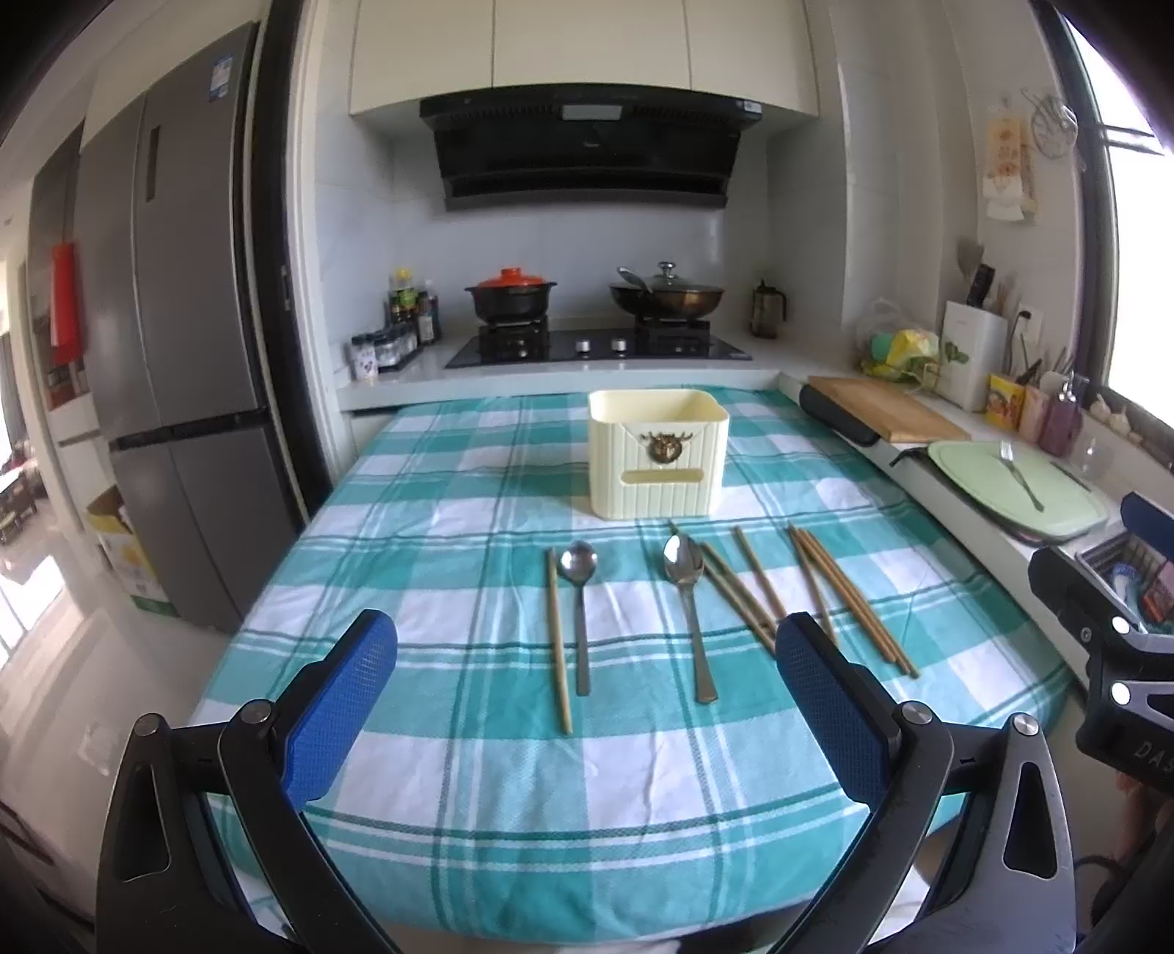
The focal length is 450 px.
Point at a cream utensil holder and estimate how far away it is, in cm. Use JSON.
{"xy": [654, 445], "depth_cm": 49.9}
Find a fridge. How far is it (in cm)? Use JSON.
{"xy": [205, 475], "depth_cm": 92.5}
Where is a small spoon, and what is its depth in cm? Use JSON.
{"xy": [577, 564], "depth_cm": 45.6}
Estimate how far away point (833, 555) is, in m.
0.465
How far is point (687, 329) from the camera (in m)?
1.146
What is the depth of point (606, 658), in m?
0.359
